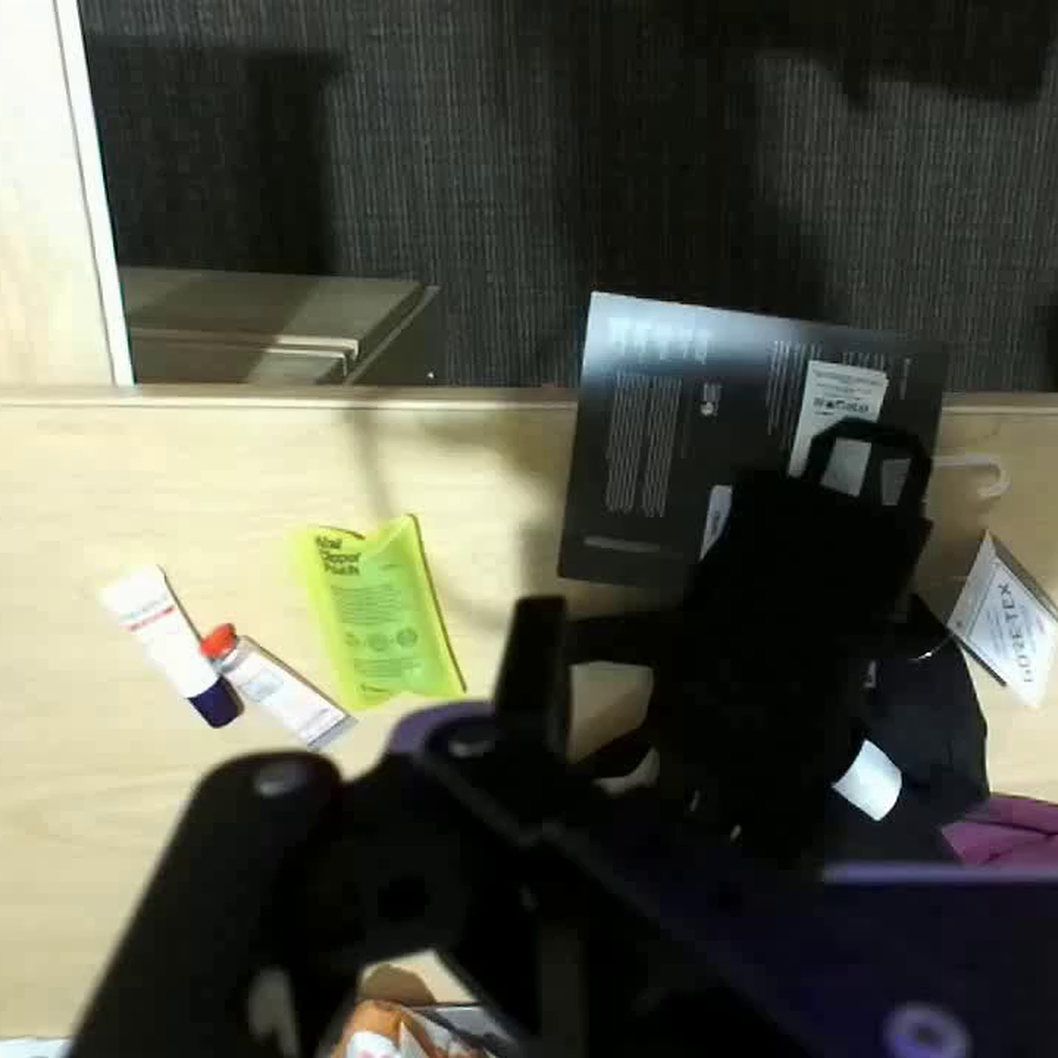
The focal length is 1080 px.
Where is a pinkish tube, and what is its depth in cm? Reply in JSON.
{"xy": [285, 691], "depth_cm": 52.2}
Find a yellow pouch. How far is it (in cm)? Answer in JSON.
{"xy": [381, 610], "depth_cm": 49.4}
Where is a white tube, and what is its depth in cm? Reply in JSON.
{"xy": [162, 632], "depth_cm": 50.2}
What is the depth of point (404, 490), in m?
0.49
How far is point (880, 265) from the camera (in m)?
1.23
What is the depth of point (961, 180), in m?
1.19
